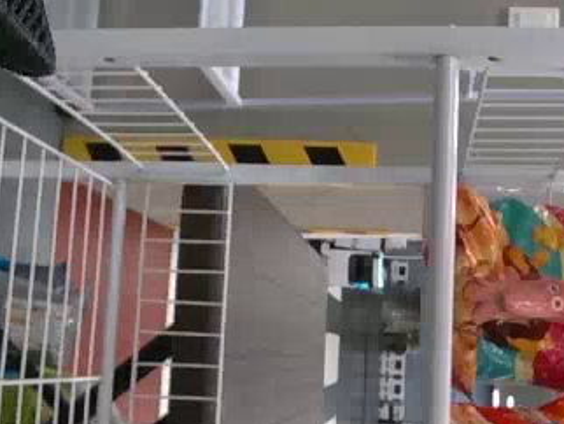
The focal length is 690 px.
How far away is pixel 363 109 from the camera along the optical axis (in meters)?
1.672

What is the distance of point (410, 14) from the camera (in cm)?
169.6

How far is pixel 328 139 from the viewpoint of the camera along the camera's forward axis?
167.5cm

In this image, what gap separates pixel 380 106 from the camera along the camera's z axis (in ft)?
5.461

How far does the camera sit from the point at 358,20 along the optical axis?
1.721 m

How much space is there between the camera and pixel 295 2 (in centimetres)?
177.0
